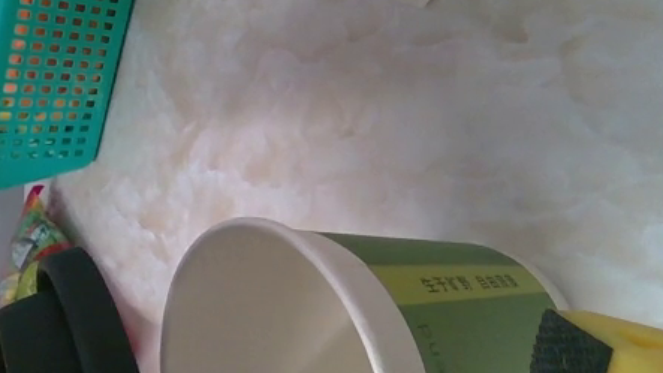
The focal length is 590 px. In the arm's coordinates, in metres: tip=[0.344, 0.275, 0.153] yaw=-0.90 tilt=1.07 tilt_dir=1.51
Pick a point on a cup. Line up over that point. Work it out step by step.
Cup: at (443, 307)
Spot straight below the gripper: (630, 282)
Error right in the picture ≈ -0.011 m
Error up in the picture ≈ -0.001 m
Picture right, in the arm's axes = (cos(yaw), sin(yaw)) = (cos(-0.90), sin(-0.90)) = (0.622, -0.783)
Picture up, in the arm's axes = (-sin(yaw), cos(yaw)) = (0.783, 0.622)
Move = error right × picture right + error up × picture up = -0.011 × (0.622, -0.783) + (-0.001) × (0.783, 0.622) = (-0.008, 0.008) m
Target = tip + move = (0.344, 0.275) + (-0.008, 0.008) = (0.336, 0.283) m
Length of the move = √((-0.008)² + 0.008²) = 0.011 m
Lined up to begin with (within 0.02 m)? 0.011 < 0.02, so yes
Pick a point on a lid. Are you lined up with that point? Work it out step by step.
Lid: at (77, 367)
Spot straight below the gripper: (630, 282)
Error right in the picture ≈ -0.037 m
Error up in the picture ≈ -0.008 m
Picture right, in the arm's axes = (cos(yaw), sin(yaw)) = (cos(-0.90), sin(-0.90)) = (0.622, -0.783)
Picture up, in the arm's axes = (-sin(yaw), cos(yaw)) = (0.783, 0.622)
Move = error right × picture right + error up × picture up = -0.037 × (0.622, -0.783) + (-0.008) × (0.783, 0.622) = (-0.029, 0.024) m
Target = tip + move = (0.344, 0.275) + (-0.029, 0.024) = (0.315, 0.299) m
Length of the move = √((-0.029)² + 0.024²) = 0.038 m
Lined up (within 0.02 m)? 0.038 ≥ 0.02, so no
